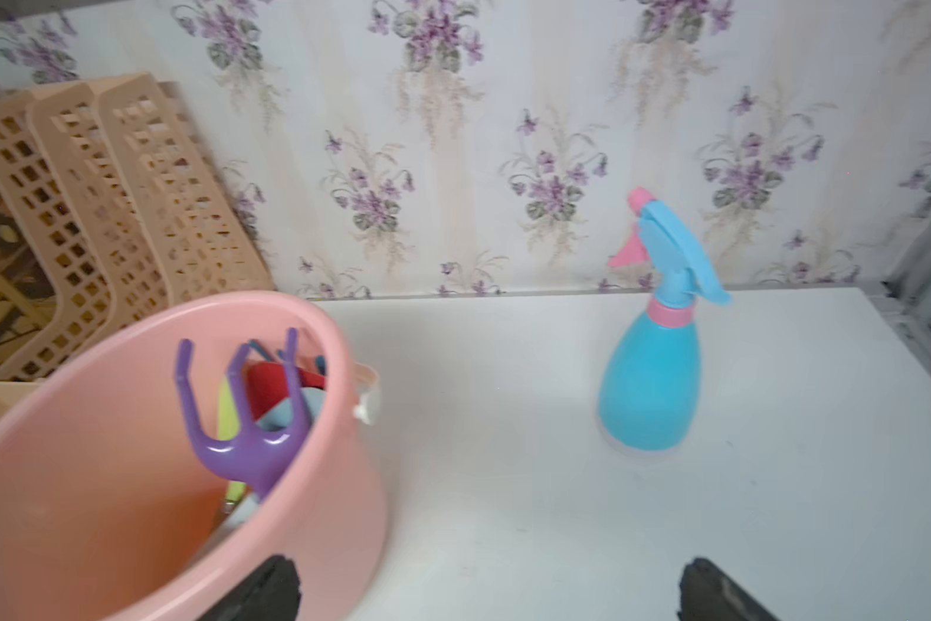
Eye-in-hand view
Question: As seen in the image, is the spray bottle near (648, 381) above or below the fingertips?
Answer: In the image, the spray bottle near (648, 381) is above the fingertips.

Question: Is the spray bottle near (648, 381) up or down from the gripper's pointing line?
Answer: The gripper should go down.

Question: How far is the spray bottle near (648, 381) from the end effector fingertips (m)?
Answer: 0.257 metres, roughly.

